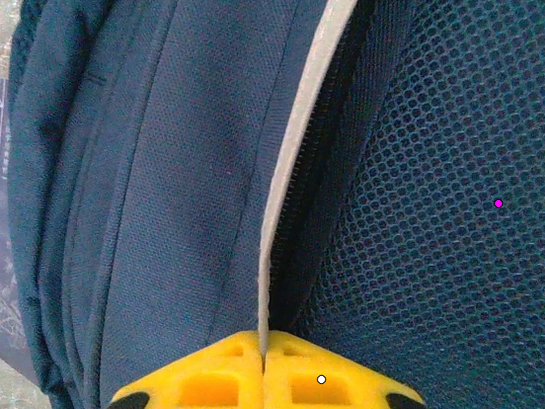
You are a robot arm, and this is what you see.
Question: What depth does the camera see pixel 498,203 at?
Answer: about 0.084 m

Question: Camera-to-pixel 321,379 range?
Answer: about 0.071 m

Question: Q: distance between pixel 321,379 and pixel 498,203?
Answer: about 0.053 m

